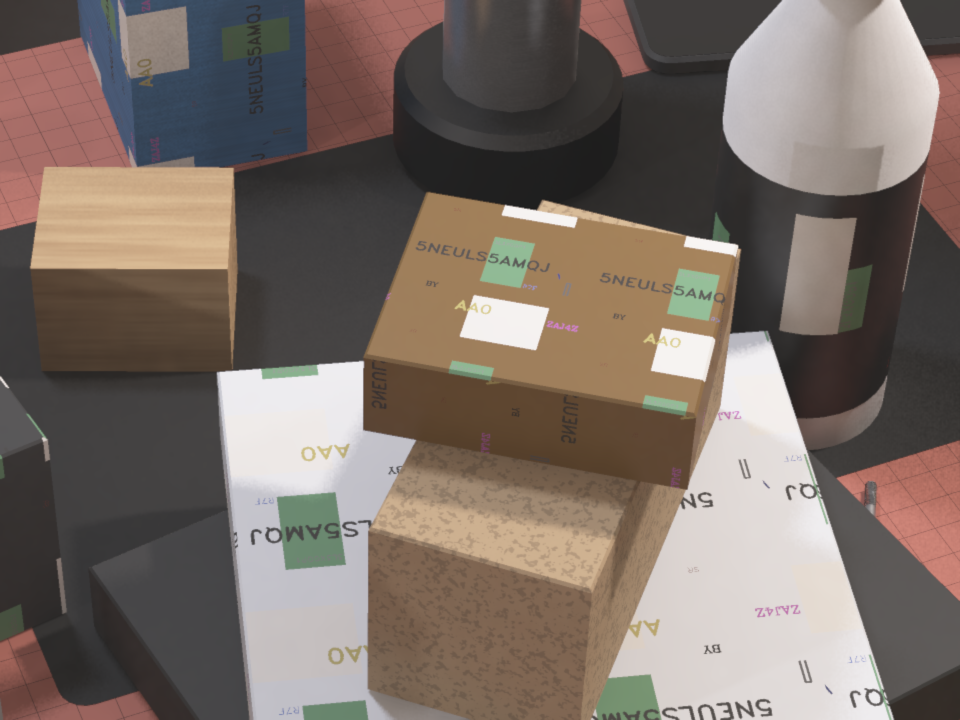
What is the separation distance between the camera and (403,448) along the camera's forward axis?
0.815m

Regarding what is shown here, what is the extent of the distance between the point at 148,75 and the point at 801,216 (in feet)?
0.845

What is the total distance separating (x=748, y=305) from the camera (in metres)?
0.866

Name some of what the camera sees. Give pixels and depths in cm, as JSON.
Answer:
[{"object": "box", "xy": [550, 340], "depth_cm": 71.3}]

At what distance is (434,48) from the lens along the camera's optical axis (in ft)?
3.274

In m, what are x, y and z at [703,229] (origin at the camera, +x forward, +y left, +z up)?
(0.982, -0.081, 0.047)

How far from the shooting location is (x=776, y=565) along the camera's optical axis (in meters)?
0.784

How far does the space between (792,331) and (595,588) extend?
19.9cm

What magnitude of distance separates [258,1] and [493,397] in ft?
0.963

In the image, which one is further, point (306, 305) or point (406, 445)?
point (306, 305)

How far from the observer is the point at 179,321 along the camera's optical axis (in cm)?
90.3

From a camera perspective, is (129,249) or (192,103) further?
(192,103)

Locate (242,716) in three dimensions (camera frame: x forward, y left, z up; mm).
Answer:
(774, 68, -102)

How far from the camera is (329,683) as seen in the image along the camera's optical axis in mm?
747

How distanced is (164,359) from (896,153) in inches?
10.21

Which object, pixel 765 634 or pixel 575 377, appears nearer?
pixel 575 377

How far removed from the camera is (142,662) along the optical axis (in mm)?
800

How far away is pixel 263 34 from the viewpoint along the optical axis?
964 mm
